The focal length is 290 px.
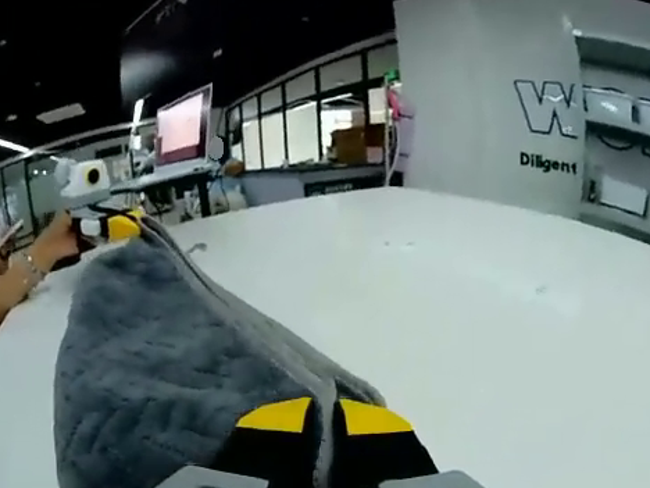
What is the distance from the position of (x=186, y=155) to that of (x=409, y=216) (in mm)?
659

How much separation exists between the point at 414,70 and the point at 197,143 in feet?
7.837

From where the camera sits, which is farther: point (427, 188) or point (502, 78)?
point (427, 188)

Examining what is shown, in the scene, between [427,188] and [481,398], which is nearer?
[481,398]

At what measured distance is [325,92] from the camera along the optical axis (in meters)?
4.031

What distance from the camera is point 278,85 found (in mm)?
4755

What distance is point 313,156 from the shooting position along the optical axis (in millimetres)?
4574

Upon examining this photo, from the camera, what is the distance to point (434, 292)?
285 mm

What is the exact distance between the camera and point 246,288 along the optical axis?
0.313m

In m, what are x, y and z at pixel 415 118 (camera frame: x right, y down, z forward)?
(0.841, -1.170, 2.469)

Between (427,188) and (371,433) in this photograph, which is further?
(427,188)

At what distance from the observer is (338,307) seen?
26.7cm

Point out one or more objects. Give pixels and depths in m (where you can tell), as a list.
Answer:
- lit monitor (181, 125): 0.801 m
- towel (163, 364)

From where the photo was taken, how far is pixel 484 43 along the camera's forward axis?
1.824m

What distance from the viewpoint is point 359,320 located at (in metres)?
0.244

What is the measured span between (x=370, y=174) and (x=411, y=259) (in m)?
2.405

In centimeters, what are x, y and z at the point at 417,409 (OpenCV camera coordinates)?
(5.5, 9.5, 14.6)
